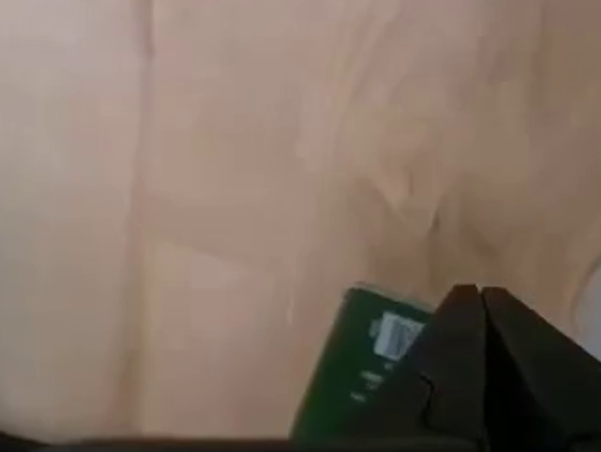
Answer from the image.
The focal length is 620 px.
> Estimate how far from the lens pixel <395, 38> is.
0.166 metres
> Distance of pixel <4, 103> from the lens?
0.213 metres
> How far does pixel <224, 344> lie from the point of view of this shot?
0.235 metres
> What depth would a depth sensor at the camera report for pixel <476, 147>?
0.172 metres
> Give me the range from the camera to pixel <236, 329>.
0.230 metres
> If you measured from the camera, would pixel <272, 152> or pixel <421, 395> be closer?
pixel <421, 395>
